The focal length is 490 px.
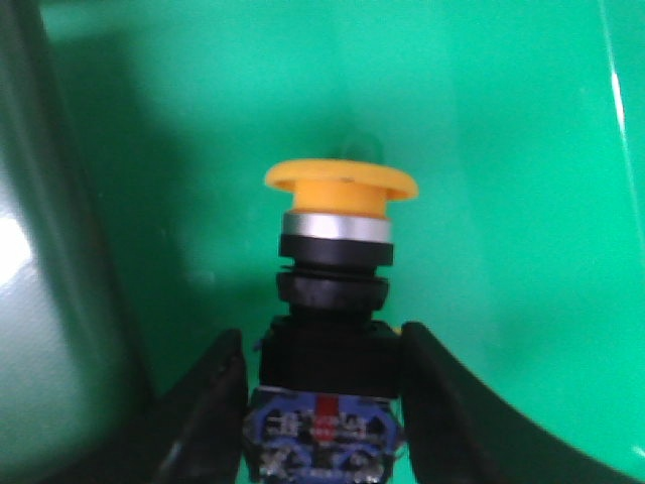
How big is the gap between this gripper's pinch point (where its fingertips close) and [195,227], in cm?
5.9

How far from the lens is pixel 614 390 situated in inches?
7.02

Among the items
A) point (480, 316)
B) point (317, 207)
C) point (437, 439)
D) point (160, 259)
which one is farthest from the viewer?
point (480, 316)

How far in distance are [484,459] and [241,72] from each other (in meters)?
0.121

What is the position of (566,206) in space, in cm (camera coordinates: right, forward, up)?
(8.5, 17.2, 0.8)

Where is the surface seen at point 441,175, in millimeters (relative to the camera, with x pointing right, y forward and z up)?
(40, 161, 18)

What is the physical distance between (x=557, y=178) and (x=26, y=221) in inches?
6.19

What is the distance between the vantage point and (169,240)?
0.473 ft

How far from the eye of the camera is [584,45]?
0.172 meters

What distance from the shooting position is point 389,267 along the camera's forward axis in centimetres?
15.6

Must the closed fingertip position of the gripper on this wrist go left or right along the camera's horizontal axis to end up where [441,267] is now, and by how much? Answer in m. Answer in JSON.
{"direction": "right", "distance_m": 0.037}

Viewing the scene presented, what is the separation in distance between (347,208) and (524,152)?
0.295 feet

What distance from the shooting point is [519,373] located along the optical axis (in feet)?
0.555

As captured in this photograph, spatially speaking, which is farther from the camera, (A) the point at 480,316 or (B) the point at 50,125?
(A) the point at 480,316

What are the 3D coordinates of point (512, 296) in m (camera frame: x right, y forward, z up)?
(0.065, 0.167, -0.022)

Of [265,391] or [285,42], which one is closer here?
[265,391]

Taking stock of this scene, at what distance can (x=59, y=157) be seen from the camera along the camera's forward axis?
3.92 inches

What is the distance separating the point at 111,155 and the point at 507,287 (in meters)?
0.130

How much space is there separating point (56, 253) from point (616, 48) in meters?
0.185

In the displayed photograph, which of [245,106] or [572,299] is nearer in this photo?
[245,106]

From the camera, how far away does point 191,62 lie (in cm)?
14.4

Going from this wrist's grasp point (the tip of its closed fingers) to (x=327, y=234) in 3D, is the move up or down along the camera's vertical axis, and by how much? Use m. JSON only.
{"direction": "up", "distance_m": 0.031}

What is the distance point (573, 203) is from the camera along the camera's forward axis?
17.2 cm

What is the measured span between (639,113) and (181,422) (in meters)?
0.180

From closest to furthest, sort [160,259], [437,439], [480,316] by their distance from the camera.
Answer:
[437,439] → [160,259] → [480,316]

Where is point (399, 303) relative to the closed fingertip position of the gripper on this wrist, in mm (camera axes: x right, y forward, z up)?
(22, 41, 9)

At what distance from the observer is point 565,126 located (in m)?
0.171
